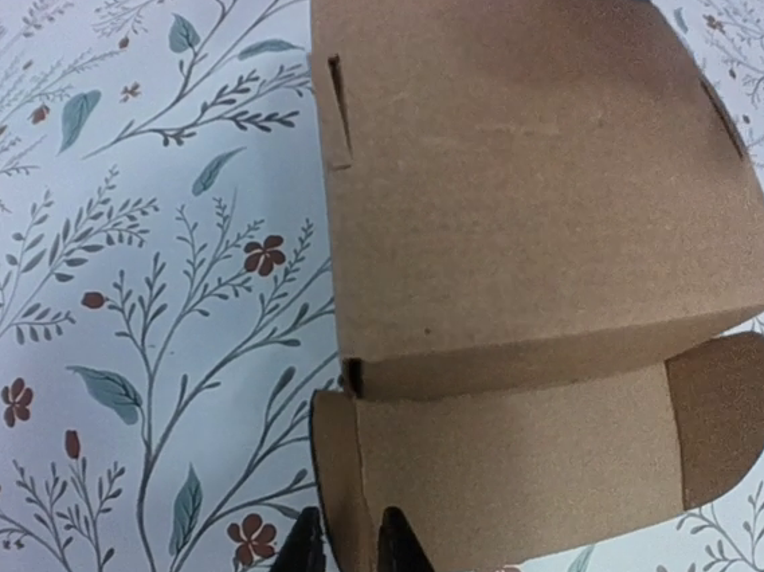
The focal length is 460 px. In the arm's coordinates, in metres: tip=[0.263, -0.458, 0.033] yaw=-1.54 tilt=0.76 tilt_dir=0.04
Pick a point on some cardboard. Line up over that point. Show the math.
Cardboard: pixel (549, 215)
Where the gripper would land: (352, 518)
Error right in the picture ≈ 0.035 m
Error up in the picture ≈ 0.058 m
Picture right, in the arm's axes = (cos(yaw), sin(yaw)) = (cos(-1.54), sin(-1.54)) = (0.031, -1.000)
Picture up, in the arm's axes = (-sin(yaw), cos(yaw)) = (1.000, 0.031)
Move = error right · picture right + error up · picture up = 0.035 · (0.031, -1.000) + 0.058 · (1.000, 0.031) = (0.059, -0.033) m
New position = tip + move = (0.263, -0.458) + (0.059, -0.033) = (0.322, -0.491) m
Distance to move = √(0.059² + (-0.033)²) = 0.068 m
Already lined up (within 0.02 m)? 0.068 ≥ 0.02, so no
